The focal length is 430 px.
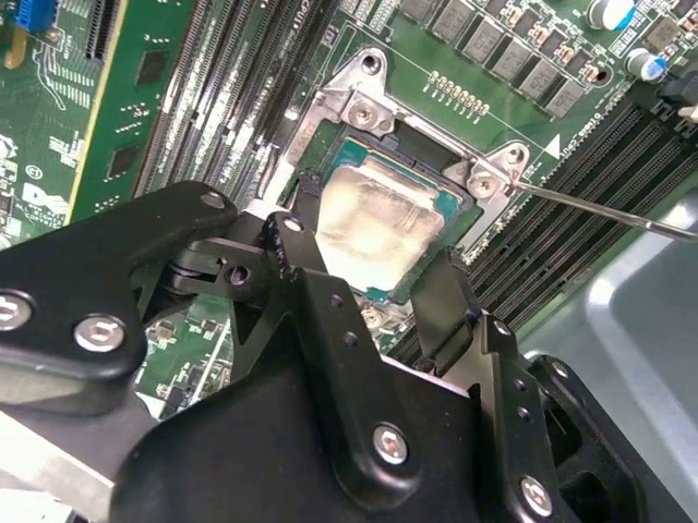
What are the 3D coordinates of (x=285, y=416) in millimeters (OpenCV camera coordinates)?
(-9, 24, 66)

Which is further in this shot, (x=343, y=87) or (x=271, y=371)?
(x=343, y=87)

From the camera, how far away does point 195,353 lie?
19.9 cm

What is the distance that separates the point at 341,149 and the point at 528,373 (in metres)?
0.084

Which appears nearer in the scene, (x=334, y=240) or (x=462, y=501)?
(x=462, y=501)

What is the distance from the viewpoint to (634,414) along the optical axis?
13.8 cm

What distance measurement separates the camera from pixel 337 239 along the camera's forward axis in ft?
0.496

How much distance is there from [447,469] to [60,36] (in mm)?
149

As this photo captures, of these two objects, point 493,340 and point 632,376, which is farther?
point 632,376

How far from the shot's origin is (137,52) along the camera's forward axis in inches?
4.04

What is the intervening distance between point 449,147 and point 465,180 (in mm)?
13

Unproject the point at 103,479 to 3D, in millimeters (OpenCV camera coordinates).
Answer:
(-30, 27, 53)

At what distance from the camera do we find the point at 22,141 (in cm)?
14.1

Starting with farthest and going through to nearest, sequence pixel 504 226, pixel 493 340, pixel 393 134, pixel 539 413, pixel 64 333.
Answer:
pixel 504 226, pixel 393 134, pixel 493 340, pixel 539 413, pixel 64 333

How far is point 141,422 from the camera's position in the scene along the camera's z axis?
6.1 cm

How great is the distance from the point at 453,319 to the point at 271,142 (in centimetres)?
7.9

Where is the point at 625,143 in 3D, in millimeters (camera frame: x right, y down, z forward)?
(89, -37, 137)

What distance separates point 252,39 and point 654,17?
4.42 inches

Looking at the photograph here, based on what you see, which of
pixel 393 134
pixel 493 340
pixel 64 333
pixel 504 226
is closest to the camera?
pixel 64 333

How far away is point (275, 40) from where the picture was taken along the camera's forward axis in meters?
0.122

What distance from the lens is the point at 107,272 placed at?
69 millimetres

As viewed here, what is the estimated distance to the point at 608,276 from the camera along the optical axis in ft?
0.553

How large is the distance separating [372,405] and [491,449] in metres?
0.024
